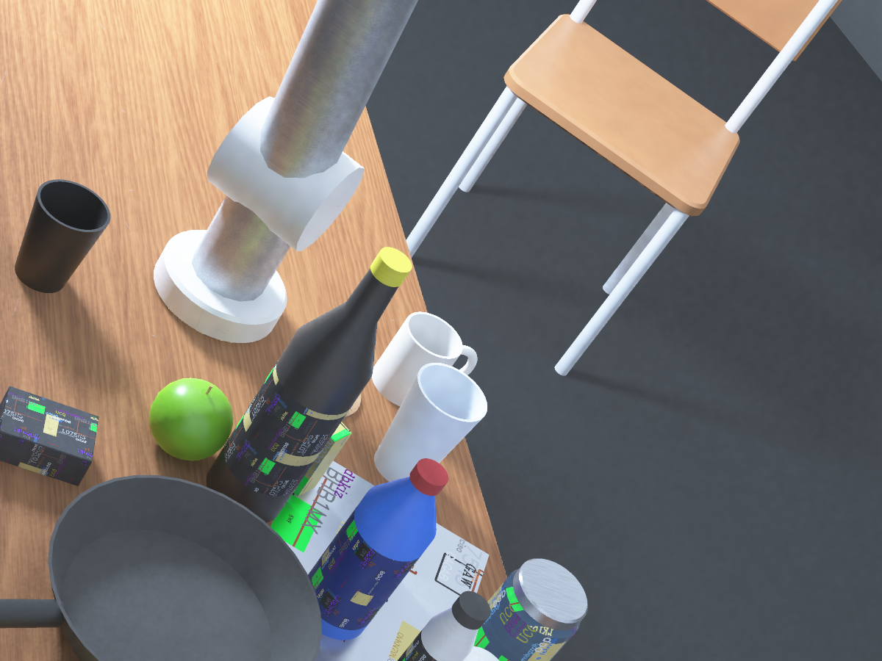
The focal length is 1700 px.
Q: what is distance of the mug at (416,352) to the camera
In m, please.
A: Approx. 1.74 meters.
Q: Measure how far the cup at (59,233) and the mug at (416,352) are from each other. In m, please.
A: Approx. 0.38 meters.
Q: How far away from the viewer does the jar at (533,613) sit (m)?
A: Approx. 1.49 meters.
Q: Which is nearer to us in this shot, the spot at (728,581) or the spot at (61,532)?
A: The spot at (61,532).
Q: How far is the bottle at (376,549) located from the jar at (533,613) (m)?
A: Approx. 0.17 meters.
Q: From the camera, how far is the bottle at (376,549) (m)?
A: Approx. 1.42 meters.
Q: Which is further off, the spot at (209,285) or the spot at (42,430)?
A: The spot at (209,285).
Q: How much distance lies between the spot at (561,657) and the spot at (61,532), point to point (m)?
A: Approx. 1.48 meters.
